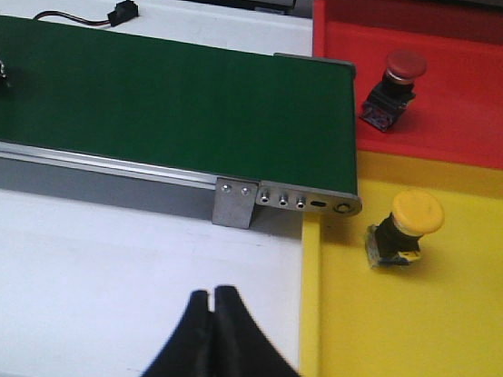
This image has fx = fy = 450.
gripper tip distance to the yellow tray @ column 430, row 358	29.5 cm
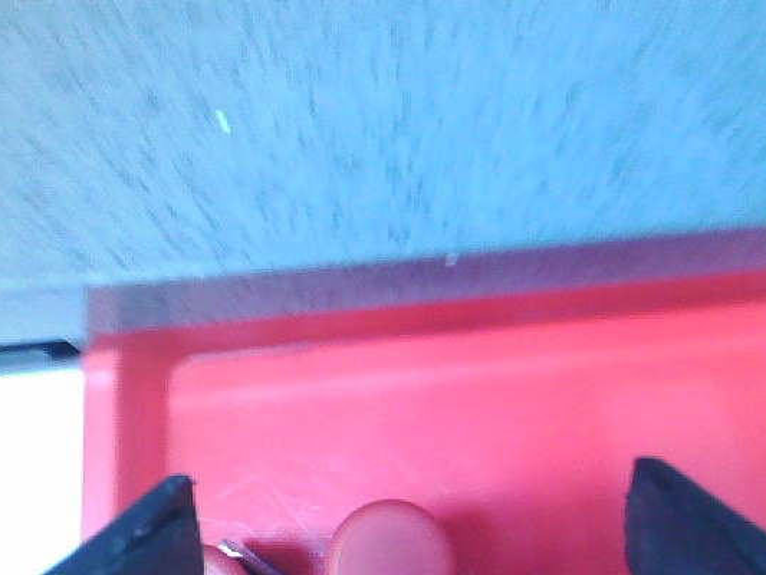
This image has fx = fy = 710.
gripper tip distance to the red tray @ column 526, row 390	19.0 cm
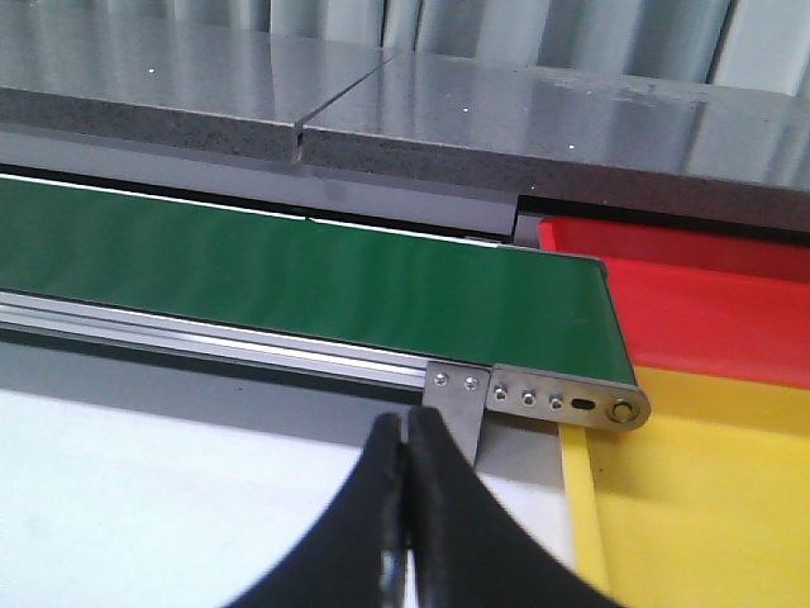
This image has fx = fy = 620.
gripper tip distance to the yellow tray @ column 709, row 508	28.6 cm
